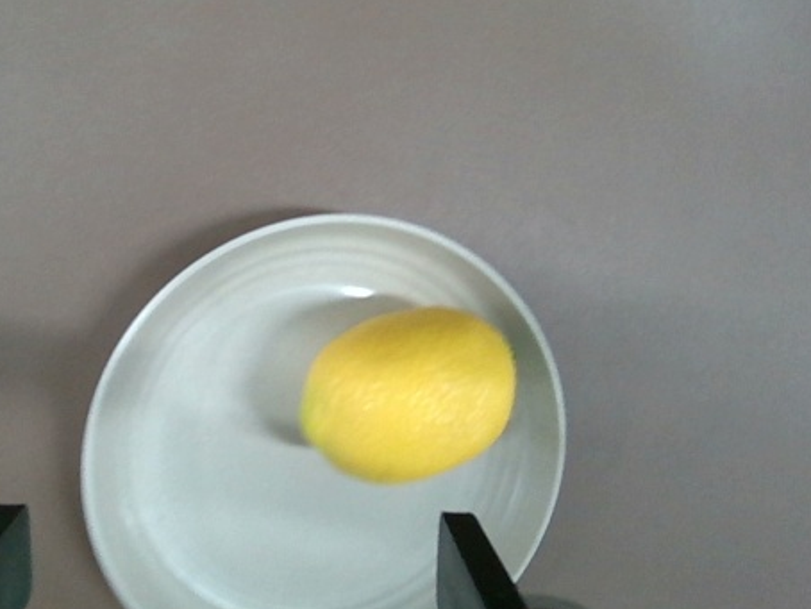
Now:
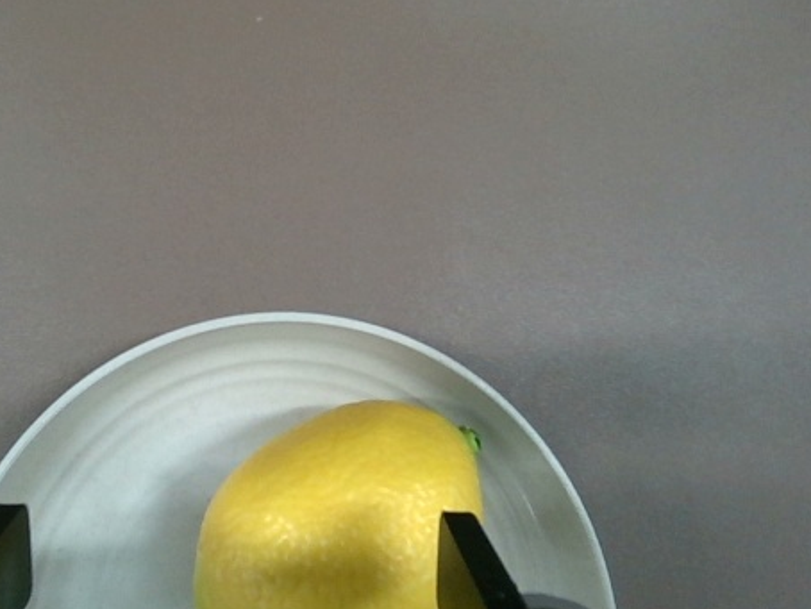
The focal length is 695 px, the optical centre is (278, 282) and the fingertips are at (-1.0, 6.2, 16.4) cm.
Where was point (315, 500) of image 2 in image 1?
[417, 373]
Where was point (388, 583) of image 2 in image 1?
[447, 438]
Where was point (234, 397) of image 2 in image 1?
[343, 272]
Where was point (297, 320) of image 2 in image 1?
[415, 232]
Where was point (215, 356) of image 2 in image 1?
[338, 239]
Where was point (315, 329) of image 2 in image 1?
[425, 242]
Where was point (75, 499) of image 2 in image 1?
[206, 314]
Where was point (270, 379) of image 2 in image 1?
[374, 267]
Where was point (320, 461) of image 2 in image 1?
[426, 347]
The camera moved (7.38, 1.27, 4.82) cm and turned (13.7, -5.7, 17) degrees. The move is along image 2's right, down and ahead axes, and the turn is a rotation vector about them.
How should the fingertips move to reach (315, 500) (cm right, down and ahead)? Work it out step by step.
In image 1: (417, 373)
Lens distortion: small
With the camera's turn undone = (417, 373) rotated by (-13.7, 5.7, -17) degrees = (548, 493)
Shift in x = 548 - 315 = 233 px
Pixels from centre = 548 - 278 = 270 px
Depth = (focal length * move right - pixels from centre * move ahead) / shift = (695 * 7.38 - 270 * 4.82) / 233 = (5129.1 - 1301.4) / 233 = 3827.7 / 233 = 16.4 cm
Right of the camera = (x - centre x) * depth / focal length = (315 - 278) * 16.4 / 695 = 0.9 cm
Down from the camera = (y - centre y) * depth / focal length = (500 - 282) * 16.4 / 695 = 5.1 cm
Offset = (right, down, depth) - fingertips = (0.9, 5.1, 16.4) - (-1.0, 6.2, 16.4) = (1.9, -1.1, 0.0) cm
Between the fingers? maybe
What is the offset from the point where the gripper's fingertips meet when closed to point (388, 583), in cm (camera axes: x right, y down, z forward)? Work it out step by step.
In image 1: (447, 438)
Lens distortion: small
With the camera's turn undone = (447, 438) rotated by (-13.7, 5.7, -17) degrees = (608, 556)
Shift in x = 608 - 388 = 220 px
Pixels from centre = 608 - 278 = 330 px
Depth = (focal length * move right - pixels from centre * move ahead) / shift = (695 * 7.38 - 330 * 4.82) / 220 = (5129.1 - 1590.6) / 220 = 3538.5 / 220 = 16.1 cm
Right of the camera = (x - centre x) * depth / focal length = (388 - 278) * 16.1 / 695 = 2.5 cm
Down from the camera = (y - centre y) * depth / focal length = (583 - 282) * 16.1 / 695 = 7.0 cm
Offset = (right, down, depth) - fingertips = (2.5, 7.0, 16.1) - (-1.0, 6.2, 16.4) = (3.5, 0.8, -0.3) cm
Between the fingers? maybe
